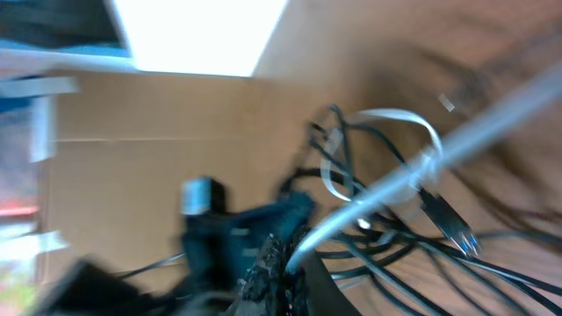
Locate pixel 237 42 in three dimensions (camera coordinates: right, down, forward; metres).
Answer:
(-0.113, -0.314, 0.782)

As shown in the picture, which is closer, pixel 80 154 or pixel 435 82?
pixel 435 82

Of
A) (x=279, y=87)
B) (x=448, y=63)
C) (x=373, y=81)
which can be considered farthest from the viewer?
(x=279, y=87)

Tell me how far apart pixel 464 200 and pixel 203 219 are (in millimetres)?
220

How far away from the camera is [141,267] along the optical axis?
0.81 meters

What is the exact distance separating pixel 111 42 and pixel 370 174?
851 mm

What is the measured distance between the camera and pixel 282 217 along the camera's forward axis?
23.2 cm

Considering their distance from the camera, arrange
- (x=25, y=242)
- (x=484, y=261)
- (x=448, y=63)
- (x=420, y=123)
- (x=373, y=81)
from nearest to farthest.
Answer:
(x=484, y=261)
(x=448, y=63)
(x=420, y=123)
(x=373, y=81)
(x=25, y=242)

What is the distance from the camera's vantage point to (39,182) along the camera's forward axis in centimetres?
77.3

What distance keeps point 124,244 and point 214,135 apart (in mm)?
414

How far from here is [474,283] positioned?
0.23m

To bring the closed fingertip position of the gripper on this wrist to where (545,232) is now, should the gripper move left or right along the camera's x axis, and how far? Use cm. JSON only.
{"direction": "right", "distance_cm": 17.0}

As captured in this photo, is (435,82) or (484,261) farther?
(435,82)

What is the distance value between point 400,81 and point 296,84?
29.9 cm

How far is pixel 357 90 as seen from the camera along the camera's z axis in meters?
0.37

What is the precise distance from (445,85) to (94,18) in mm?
852

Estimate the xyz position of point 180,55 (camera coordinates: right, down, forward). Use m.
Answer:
(-0.289, -0.297, 0.836)

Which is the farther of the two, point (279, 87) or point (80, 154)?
point (80, 154)

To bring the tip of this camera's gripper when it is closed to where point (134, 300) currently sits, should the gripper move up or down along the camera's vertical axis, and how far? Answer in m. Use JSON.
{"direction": "down", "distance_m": 0.077}

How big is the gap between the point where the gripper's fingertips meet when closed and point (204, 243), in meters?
0.14

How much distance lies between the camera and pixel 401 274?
0.30m

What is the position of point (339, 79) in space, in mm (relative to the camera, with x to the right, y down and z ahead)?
(89, -113, 417)

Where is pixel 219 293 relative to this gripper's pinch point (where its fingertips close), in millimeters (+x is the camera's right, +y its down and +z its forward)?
(-39, 57, 94)

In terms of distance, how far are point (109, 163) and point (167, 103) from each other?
0.25 metres

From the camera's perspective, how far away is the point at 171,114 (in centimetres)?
90.6

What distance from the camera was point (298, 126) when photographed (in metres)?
0.57

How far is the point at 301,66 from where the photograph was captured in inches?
21.58
